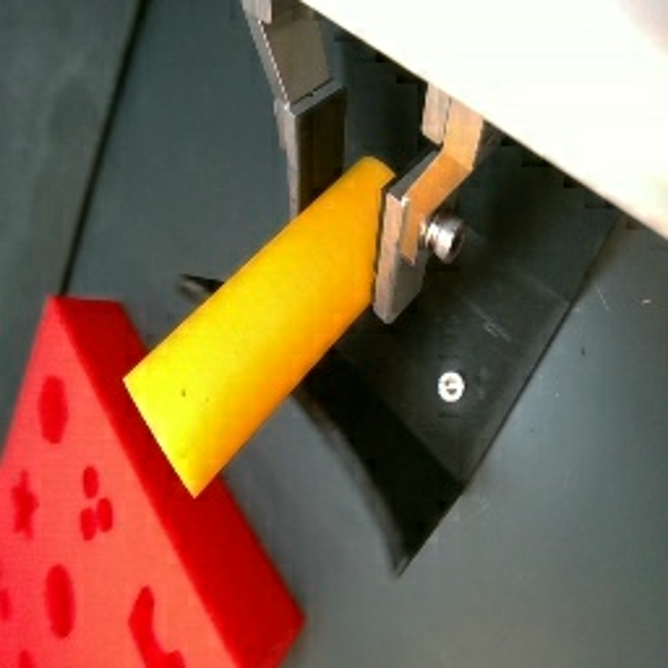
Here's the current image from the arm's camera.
What's the camera depth reading for the point at (515, 330)? Measure in cm. Round it. Answer in JSON.
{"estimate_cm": 16}
Could you work out the distance between the point at (515, 330) and the point at (494, 400)? Measure in cm. Round it. Answer in JSON.
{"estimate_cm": 2}
Between the point at (426, 324) and the point at (228, 131), which is at greater depth? Answer in JSON.
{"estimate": "point at (228, 131)"}
